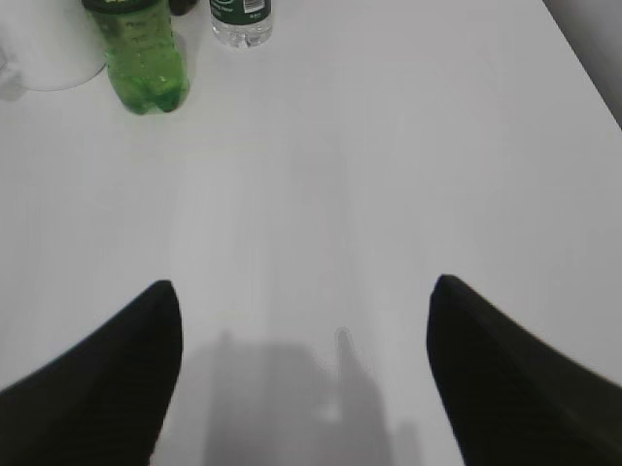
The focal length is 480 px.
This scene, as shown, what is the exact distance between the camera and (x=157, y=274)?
307 millimetres

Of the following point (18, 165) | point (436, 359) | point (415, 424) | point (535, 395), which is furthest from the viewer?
point (18, 165)

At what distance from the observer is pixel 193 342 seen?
282 millimetres

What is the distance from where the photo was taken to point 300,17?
47.1 centimetres

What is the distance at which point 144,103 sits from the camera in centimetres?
38.2

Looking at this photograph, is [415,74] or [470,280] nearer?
[470,280]

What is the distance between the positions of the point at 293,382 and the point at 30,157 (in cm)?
26.0

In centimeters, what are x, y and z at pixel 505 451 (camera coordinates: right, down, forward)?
(3.3, 4.0, 8.2)

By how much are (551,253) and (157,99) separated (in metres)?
0.31

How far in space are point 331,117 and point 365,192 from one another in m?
0.08

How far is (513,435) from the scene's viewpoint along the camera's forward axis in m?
0.08

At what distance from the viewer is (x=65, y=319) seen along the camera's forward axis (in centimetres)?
28.9

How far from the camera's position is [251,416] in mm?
260

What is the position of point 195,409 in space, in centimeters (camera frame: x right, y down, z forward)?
(-6.4, 10.6, 26.2)

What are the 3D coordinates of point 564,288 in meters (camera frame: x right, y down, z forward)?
(0.161, 0.047, 0.308)

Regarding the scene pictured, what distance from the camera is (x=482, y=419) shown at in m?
0.09

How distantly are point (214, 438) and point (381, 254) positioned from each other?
149mm

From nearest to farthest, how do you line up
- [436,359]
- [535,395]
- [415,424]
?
[535,395] < [436,359] < [415,424]

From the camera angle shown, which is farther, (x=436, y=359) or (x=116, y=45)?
(x=116, y=45)

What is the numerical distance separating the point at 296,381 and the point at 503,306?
13.7cm

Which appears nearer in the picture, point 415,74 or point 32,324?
point 32,324

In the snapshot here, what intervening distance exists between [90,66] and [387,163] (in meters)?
0.26

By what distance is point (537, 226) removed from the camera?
334 mm
